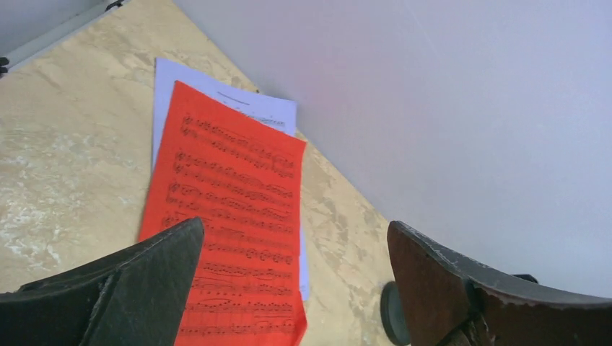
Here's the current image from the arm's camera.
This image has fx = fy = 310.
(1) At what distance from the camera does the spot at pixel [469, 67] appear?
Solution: Maybe 39 cm.
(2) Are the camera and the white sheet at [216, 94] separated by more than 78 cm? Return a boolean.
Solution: false
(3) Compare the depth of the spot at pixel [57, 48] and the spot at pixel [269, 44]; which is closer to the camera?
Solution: That would be the spot at pixel [57, 48].
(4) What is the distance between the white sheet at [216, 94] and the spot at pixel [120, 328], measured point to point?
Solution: It comes to 37 cm.
